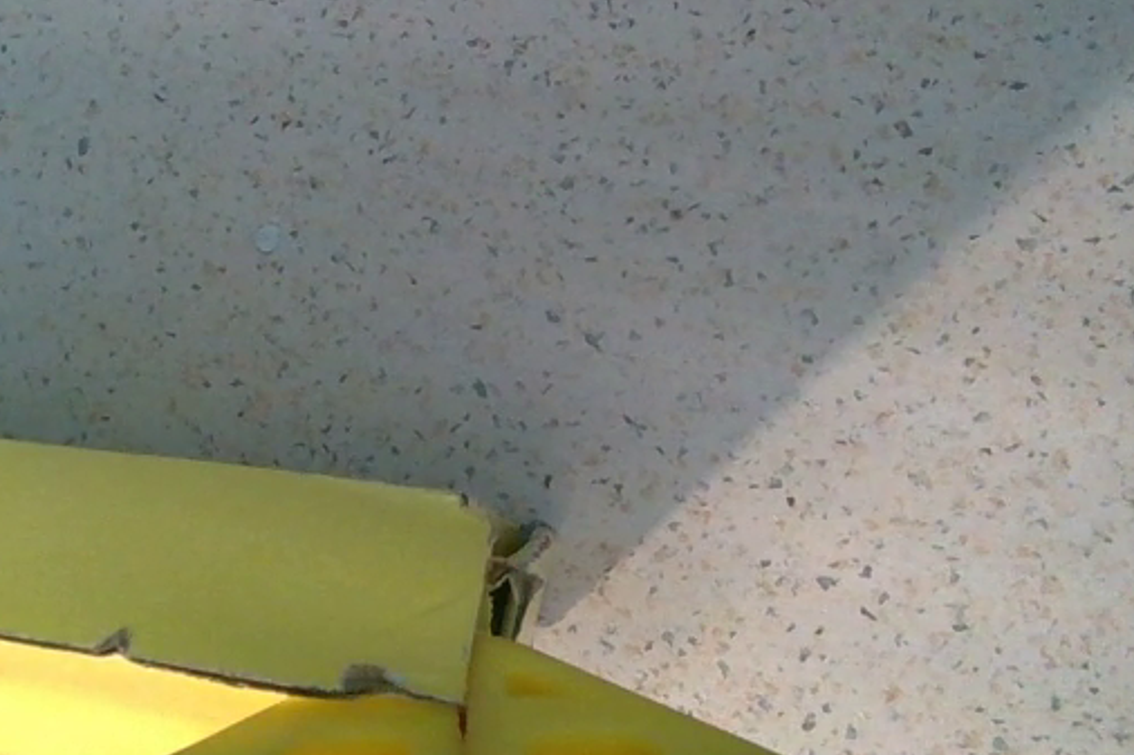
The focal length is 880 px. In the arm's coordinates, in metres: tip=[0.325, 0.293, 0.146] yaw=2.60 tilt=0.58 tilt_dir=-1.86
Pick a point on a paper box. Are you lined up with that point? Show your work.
Paper box: at (93, 601)
Where the gripper would land: (548, 551)
Error right in the image ~ -0.034 m
Error up in the image ~ 0.011 m (measured in the arm's xy plane; from this camera angle, the point appears below the landing spot)
Image right, in the arm's axes = (cos(yaw), sin(yaw)) = (cos(2.60), sin(2.60)) = (-0.857, 0.516)
Image up, in the arm's axes = (-sin(yaw), cos(yaw)) = (-0.516, -0.857)
Move = error right * image right + error up * image up = -0.034 * (-0.857, 0.516) + 0.011 * (-0.516, -0.857) = (0.023, -0.027) m
Target = tip + move = (0.325, 0.293) + (0.023, -0.027) = (0.348, 0.266) m
Length of the move = sqrt(0.023**2 + (-0.027)**2) = 0.035 m
Lined up (within 0.02 m)? 0.035 >= 0.02, so no
